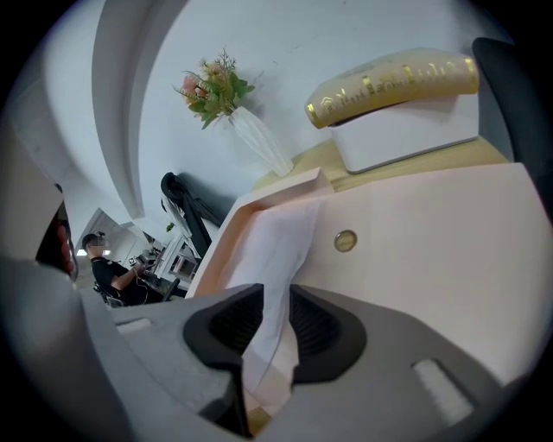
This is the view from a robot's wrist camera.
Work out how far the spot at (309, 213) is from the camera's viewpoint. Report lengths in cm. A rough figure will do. approx. 22cm
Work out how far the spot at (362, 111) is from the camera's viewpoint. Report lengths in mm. approx. 119mm
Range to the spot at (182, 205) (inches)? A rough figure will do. approx. 23in
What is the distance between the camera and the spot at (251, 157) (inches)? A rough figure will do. approx. 18in
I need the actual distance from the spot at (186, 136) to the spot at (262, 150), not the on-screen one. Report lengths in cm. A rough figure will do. approx. 38cm
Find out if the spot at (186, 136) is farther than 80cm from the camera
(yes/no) no
